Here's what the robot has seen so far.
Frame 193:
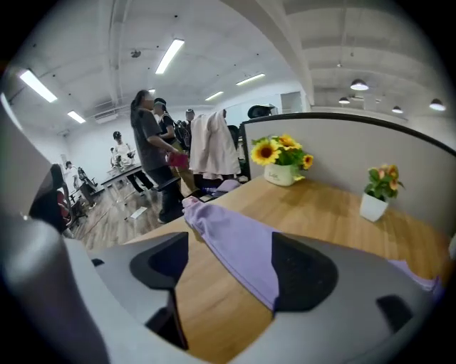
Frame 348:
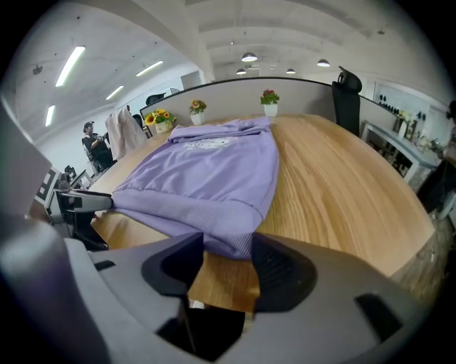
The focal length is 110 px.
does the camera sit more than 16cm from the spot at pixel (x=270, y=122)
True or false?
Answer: True.
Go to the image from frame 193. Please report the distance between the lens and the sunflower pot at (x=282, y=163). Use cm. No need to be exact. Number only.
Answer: 34
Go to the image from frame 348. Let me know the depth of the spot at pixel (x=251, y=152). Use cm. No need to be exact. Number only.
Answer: 18
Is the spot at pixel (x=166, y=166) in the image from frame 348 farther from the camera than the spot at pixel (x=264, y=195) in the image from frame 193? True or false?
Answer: False.
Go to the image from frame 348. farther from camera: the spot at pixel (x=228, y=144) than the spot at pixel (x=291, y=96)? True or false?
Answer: False.
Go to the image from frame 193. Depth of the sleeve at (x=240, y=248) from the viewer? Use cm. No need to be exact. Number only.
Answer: 19
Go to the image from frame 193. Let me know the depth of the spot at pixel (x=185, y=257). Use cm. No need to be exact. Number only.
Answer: 7
